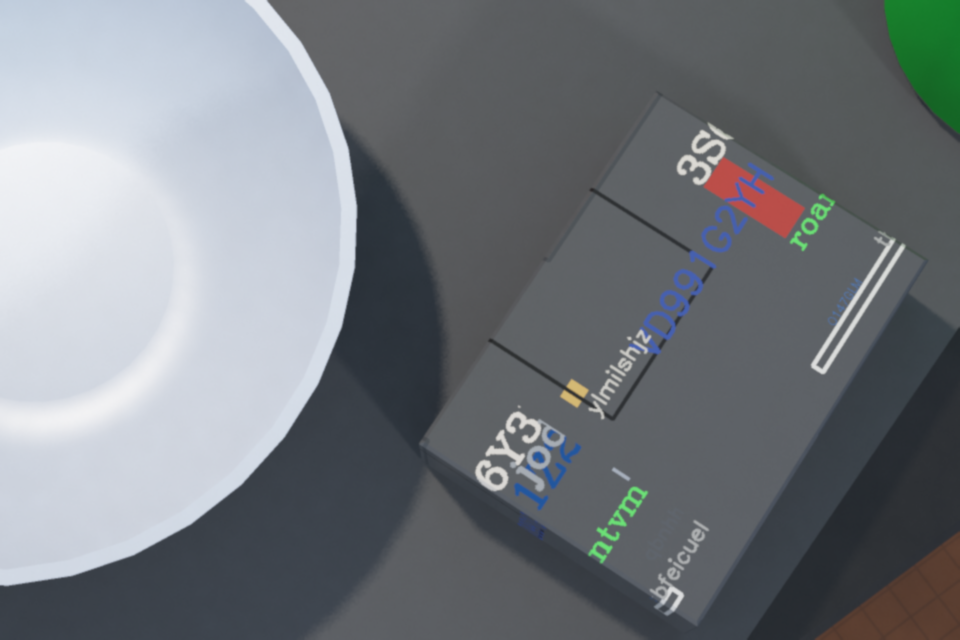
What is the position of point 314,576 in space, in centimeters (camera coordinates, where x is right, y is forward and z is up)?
(-3.4, 41.3, -5.3)

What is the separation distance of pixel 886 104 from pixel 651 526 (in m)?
0.11

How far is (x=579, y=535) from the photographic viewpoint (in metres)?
0.39

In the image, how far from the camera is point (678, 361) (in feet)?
1.30

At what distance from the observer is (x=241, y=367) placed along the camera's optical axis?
408mm

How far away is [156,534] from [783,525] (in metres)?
0.13

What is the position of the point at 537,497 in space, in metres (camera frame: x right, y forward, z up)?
(0.011, 0.390, -0.035)

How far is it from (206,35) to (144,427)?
0.270 ft

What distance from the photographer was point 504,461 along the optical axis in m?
0.39

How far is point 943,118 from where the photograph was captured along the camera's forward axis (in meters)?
0.43

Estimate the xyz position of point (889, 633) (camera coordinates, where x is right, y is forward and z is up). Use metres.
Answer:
(0.251, 1.219, -0.192)

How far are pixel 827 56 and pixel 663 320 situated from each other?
8.1 centimetres

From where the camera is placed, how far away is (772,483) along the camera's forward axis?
390mm

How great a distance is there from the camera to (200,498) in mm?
377

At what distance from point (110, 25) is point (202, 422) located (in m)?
0.09

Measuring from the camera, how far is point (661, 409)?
393 millimetres

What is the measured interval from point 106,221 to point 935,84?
0.584 ft

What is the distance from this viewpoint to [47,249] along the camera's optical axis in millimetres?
423
